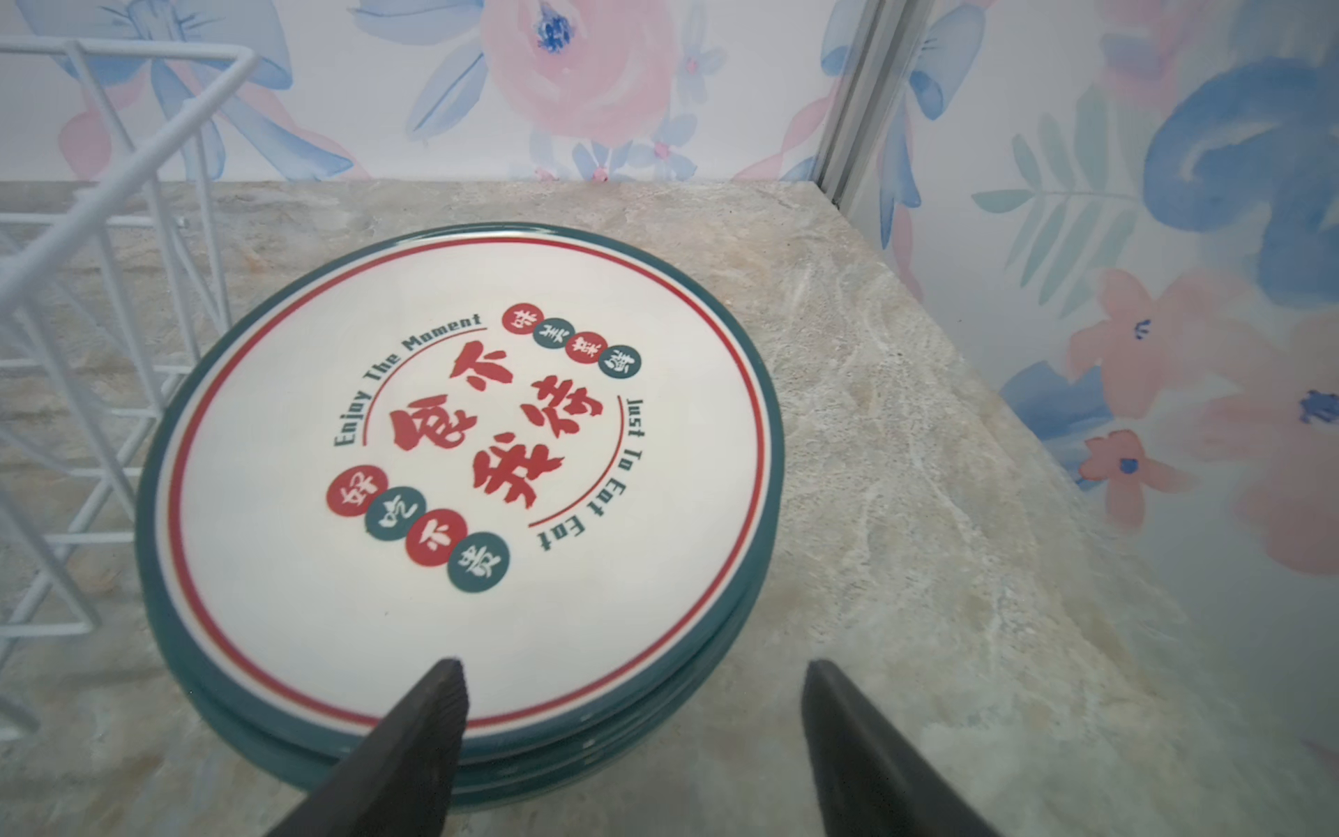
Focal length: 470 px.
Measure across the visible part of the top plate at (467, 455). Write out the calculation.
True size: about 18.9 cm
Edges: (142, 485), (778, 494)
Size in the image = sqrt((778 - 142)^2 + (494 - 485)^2) = 636 px
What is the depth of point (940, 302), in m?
0.36
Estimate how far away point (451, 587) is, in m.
0.14
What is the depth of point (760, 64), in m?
0.38
